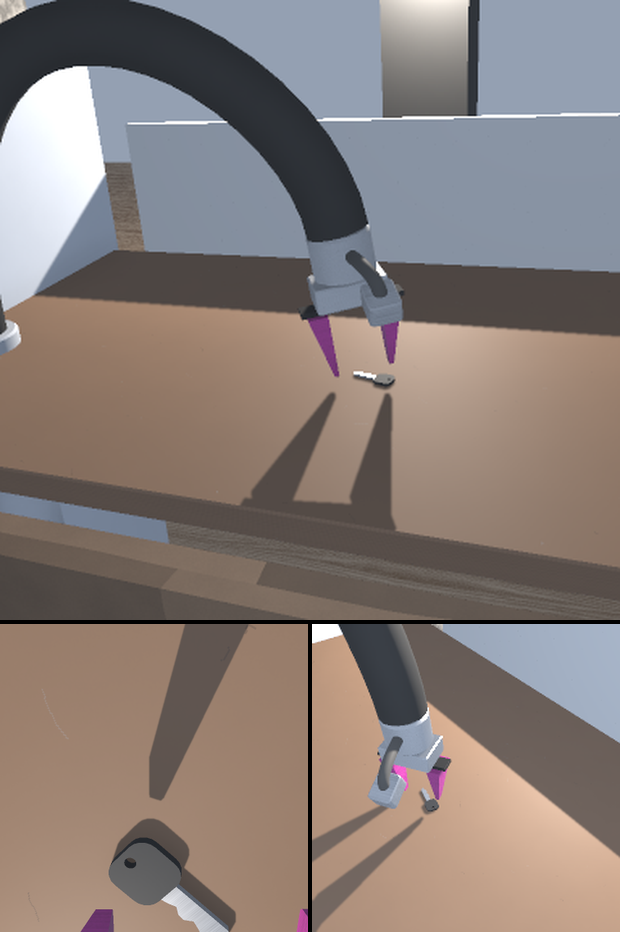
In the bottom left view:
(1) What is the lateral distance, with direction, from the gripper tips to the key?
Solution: Left: 1.3 cm.
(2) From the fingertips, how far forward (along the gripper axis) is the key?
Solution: 1.3 cm.
